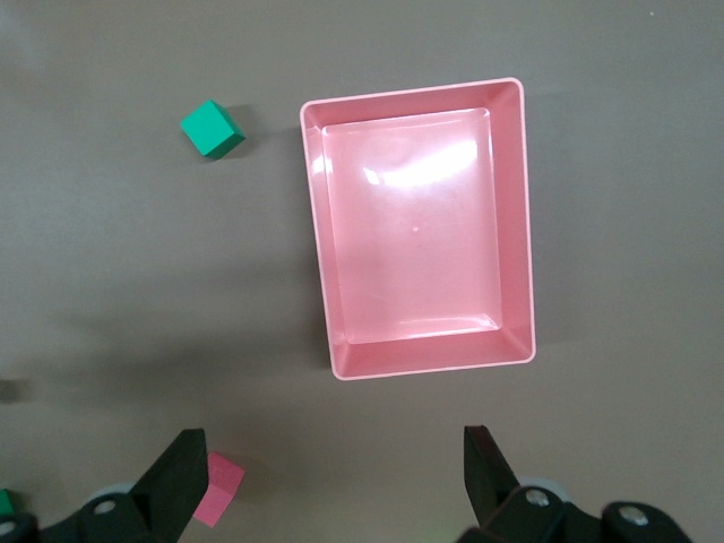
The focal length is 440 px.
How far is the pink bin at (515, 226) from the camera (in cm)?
50.9
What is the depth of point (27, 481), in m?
0.667
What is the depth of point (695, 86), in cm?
54.9
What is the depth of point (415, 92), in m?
0.475
